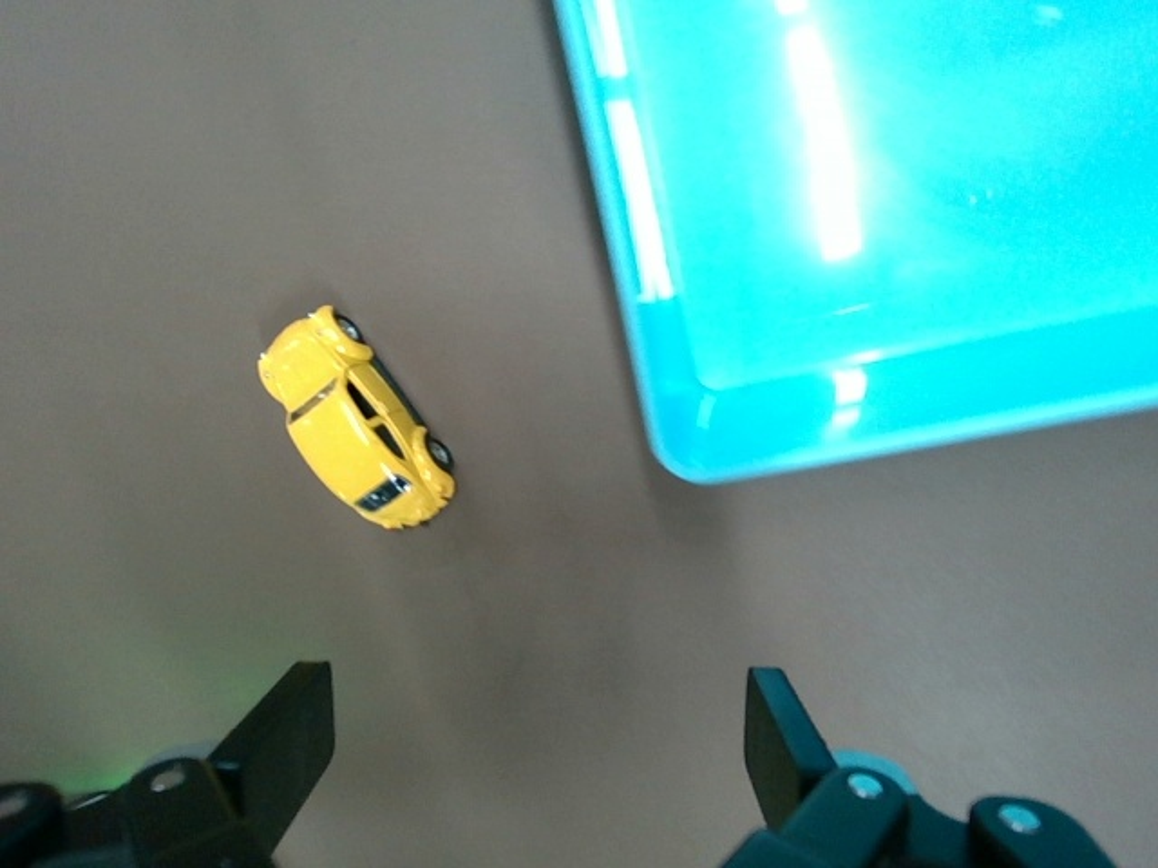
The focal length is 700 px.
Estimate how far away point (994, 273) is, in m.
0.273
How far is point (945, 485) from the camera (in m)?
0.294
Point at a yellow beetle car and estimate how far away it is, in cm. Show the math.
Position in the image: (355, 425)
Edge pixels: (284, 329), (425, 521)
Span in the image = sqrt((425 - 284)^2 + (521 - 329)^2) = 238 px
Actual span: about 10.7 cm
Depth = focal length * actual span / span in the image = 700 * 10.7 / 238 = 31.5 cm
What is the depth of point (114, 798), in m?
0.103
